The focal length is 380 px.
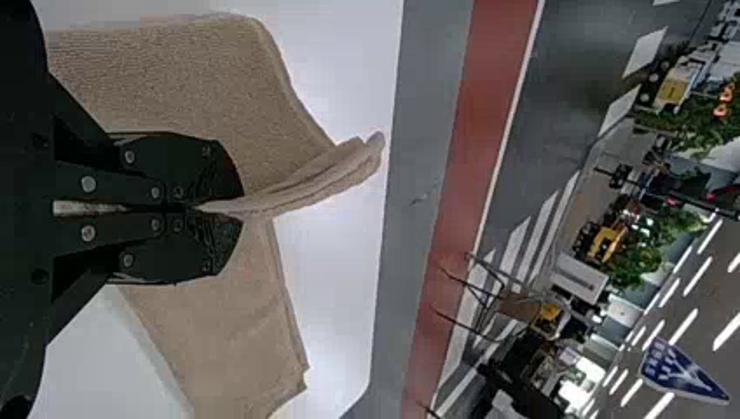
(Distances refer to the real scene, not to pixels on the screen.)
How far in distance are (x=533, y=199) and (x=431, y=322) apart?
2.10 metres

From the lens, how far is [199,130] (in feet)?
1.11

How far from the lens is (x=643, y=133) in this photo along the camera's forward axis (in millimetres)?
7928

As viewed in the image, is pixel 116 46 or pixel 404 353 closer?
pixel 116 46

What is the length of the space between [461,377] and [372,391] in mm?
3456

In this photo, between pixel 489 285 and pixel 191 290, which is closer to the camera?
pixel 191 290

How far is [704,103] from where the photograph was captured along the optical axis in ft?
24.63

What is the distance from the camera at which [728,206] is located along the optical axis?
5.23m

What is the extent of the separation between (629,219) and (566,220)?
5053mm

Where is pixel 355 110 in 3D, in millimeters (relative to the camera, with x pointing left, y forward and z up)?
(20, 492, 126)

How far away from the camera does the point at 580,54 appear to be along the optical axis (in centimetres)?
373.6

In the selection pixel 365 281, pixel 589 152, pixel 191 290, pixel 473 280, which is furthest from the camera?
pixel 589 152

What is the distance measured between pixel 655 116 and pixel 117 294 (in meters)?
9.32

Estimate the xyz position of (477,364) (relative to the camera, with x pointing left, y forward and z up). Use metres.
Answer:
(-1.897, 6.665, -2.765)

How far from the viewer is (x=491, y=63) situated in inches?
96.69

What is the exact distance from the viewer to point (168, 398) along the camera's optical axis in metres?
0.47

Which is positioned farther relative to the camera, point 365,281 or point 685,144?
point 685,144

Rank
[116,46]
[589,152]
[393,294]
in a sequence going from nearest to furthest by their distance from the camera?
[116,46] < [393,294] < [589,152]

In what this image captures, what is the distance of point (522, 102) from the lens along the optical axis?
315.3 cm

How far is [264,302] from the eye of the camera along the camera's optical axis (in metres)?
0.50

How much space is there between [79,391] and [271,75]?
373 millimetres

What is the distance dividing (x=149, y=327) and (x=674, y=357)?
365.2 centimetres

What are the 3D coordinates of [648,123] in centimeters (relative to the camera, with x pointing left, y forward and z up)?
(-548.2, 737.4, 167.4)
